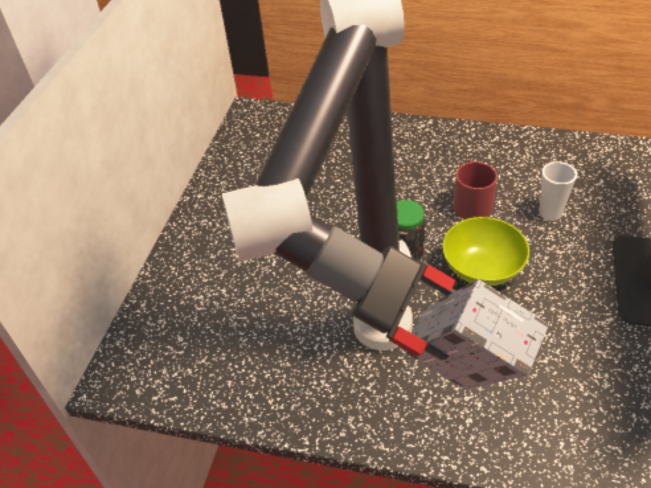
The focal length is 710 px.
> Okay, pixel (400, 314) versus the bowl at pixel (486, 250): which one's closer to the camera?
pixel (400, 314)
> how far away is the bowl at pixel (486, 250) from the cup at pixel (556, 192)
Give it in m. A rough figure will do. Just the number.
0.2
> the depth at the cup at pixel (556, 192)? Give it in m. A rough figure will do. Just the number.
1.4
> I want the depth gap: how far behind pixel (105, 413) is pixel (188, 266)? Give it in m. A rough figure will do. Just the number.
0.2
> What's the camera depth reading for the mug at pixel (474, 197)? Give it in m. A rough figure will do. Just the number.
1.4
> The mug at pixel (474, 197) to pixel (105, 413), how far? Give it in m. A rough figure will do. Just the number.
0.8
